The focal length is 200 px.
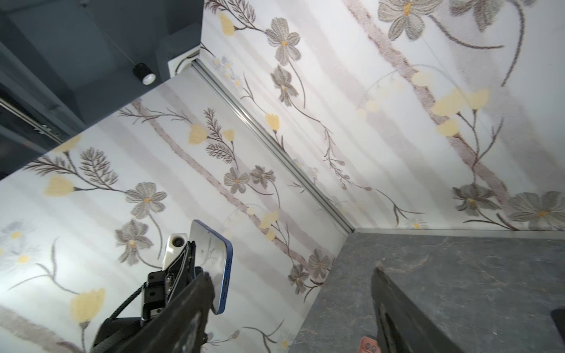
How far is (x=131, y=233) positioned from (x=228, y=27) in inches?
26.01

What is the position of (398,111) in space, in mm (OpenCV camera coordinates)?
(255, -128, 472)

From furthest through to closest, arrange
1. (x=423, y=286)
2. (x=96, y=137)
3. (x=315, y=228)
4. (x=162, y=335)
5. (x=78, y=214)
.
(x=315, y=228)
(x=96, y=137)
(x=78, y=214)
(x=423, y=286)
(x=162, y=335)

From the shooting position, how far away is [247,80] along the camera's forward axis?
0.714 metres

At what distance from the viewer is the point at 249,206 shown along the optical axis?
783 millimetres

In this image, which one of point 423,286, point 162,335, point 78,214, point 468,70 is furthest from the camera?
point 78,214

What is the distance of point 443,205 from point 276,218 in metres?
0.555

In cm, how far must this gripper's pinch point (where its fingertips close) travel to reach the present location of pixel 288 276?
77.5

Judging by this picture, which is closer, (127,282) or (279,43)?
(279,43)

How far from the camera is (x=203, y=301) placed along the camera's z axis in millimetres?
88

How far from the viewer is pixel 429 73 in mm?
388

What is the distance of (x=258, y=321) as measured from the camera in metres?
0.705

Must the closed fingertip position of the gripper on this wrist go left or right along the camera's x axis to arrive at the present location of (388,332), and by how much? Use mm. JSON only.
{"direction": "right", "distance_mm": 41}

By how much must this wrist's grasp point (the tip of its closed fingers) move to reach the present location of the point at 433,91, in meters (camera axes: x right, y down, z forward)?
(0.290, -0.198, 0.309)

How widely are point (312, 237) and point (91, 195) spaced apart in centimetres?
76.6

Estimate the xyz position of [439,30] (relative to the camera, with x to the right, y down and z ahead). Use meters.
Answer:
(0.256, -0.222, 0.342)

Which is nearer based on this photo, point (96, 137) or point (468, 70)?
point (468, 70)

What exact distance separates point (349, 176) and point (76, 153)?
858 mm

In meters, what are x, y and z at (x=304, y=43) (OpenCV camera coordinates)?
(0.037, -0.295, 0.502)

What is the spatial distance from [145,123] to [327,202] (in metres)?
0.759

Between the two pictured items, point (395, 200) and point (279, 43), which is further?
point (395, 200)

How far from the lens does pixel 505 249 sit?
1.427 ft

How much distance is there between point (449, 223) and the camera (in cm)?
57.8

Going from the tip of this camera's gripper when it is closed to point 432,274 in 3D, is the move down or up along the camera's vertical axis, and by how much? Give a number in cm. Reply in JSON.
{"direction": "down", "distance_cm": 20.2}

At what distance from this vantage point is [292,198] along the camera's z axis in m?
0.867

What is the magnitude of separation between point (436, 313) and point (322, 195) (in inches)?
20.66

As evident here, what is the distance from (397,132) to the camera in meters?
0.506
